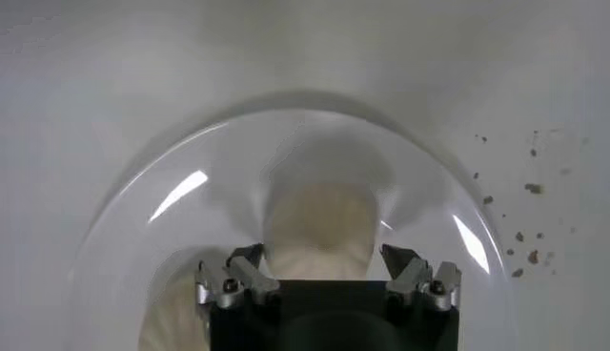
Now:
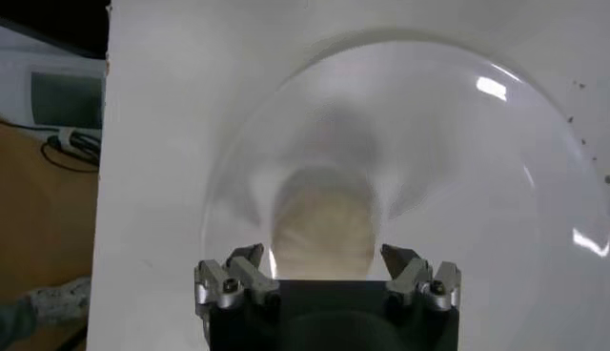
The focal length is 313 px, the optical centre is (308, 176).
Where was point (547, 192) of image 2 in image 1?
[453, 256]
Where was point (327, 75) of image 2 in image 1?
[197, 148]
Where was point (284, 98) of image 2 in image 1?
[150, 176]
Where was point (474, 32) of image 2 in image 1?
[366, 88]
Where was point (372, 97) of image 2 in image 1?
[252, 167]
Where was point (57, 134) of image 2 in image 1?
out of view
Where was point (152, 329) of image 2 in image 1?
out of view
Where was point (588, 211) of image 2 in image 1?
[496, 275]
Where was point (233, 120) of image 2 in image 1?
[106, 197]
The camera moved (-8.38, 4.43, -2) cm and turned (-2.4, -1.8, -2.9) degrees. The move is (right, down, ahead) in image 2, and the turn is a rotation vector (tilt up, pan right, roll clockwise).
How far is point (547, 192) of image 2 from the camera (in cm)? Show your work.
In image 1: (453, 256)
Lens distortion: small
Without the rotation = (453, 256) rotated by (2.4, 1.8, 2.9) degrees = (460, 251)
Disparity in x = 460 - 547 = -87 px
Pixels from centre = 460 - 308 = 152 px
Depth = (focal length × move right - pixels from centre × move ahead) / disparity = (313 × (-8.38) - 152 × (-2)) / (-87) = (-2622.94 - (-304)) / (-87) = -2318.94 / (-87) = 26.7 cm
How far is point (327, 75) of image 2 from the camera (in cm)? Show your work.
In image 1: (197, 148)
Lens distortion: small
Without the rotation = (197, 148) rotated by (2.4, 1.8, 2.9) degrees = (209, 130)
Disparity in x = 209 - 327 = -118 px
Pixels from centre = 209 - 308 = -99 px
Depth = (focal length × move right - pixels from centre × move ahead) / disparity = (313 × (-8.38) - (-99) × (-2)) / (-118) = (-2622.94 - 198) / (-118) = -2820.94 / (-118) = 23.9 cm
